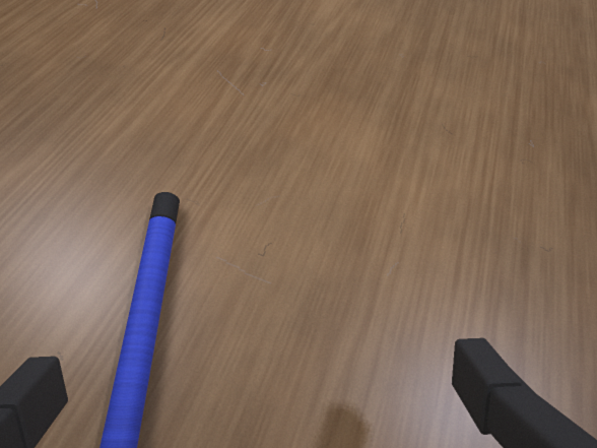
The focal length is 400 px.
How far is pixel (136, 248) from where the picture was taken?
7.1 inches, roughly.
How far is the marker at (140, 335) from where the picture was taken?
5.9 inches, roughly.
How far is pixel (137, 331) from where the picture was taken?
5.9 inches, roughly.
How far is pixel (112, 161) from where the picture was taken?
8.2 inches, roughly.
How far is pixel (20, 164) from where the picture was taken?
8.0 inches, roughly.
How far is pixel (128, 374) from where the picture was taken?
5.6 inches, roughly.
